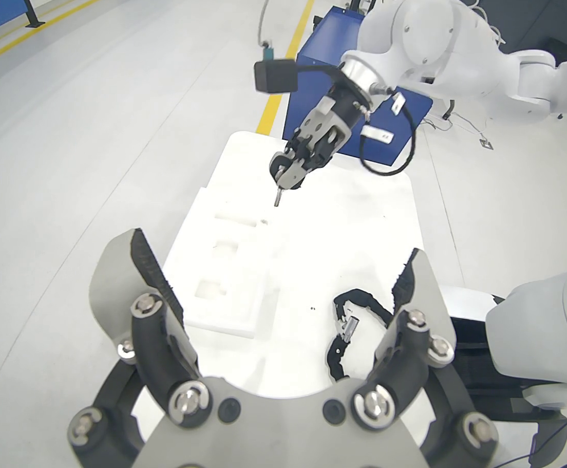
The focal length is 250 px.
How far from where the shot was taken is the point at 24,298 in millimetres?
979

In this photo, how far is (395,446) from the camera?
5.0 centimetres

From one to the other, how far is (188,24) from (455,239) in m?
3.30

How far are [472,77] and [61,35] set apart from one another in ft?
11.32

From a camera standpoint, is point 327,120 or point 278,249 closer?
point 327,120

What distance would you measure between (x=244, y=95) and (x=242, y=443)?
2298mm

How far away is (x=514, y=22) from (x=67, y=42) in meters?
5.18

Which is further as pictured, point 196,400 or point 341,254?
point 341,254

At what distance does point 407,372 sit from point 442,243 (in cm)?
175.8

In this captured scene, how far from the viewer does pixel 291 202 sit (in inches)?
26.19

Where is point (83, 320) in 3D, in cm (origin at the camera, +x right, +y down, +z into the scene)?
(-83.1, 35.8, 97.5)

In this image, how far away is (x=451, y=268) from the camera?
4.707 ft

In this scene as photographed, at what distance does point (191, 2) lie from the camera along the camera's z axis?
2.92 m

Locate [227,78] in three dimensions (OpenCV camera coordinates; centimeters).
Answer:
(-48.3, -133.7, 209.3)

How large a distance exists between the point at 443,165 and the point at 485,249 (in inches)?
31.11

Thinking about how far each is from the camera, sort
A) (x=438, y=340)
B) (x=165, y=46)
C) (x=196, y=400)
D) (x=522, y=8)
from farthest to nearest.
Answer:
(x=522, y=8) → (x=165, y=46) → (x=438, y=340) → (x=196, y=400)

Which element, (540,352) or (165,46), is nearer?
(540,352)

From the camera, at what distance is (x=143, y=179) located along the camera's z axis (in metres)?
1.40

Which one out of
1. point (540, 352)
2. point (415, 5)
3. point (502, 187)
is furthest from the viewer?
point (502, 187)

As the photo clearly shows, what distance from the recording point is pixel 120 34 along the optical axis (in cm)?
226.0

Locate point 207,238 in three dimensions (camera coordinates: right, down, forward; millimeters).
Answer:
(-162, 9, 526)

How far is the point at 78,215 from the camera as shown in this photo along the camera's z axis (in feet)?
4.00

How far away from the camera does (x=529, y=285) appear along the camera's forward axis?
0.47m
